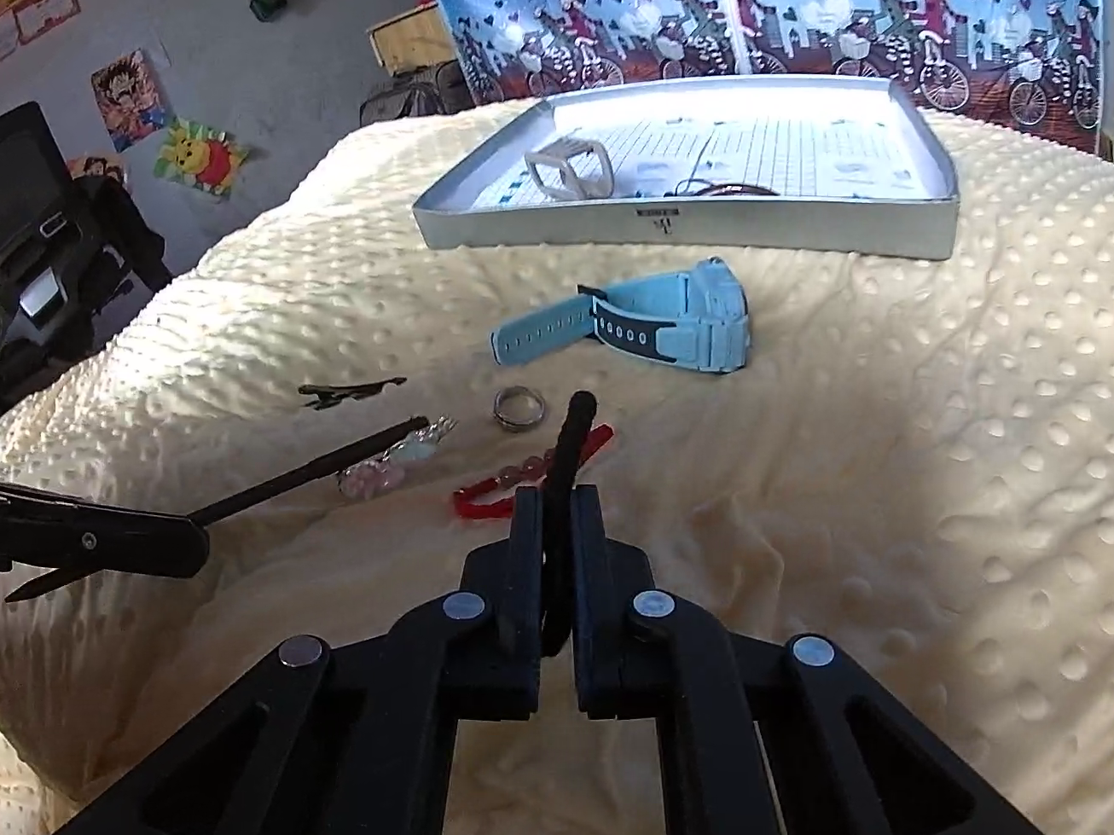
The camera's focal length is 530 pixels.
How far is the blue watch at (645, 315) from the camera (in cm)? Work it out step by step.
True span ≈ 9.4 cm
Opposite edges: (526, 315), (747, 315)
Span in the image = 747 − 526 = 221 px
Depth = focal length × true span ÷ span in the image = 530 × 9.4 ÷ 221 = 22.5 cm
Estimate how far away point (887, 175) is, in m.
0.278
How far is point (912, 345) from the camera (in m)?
0.185
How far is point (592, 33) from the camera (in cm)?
97.1
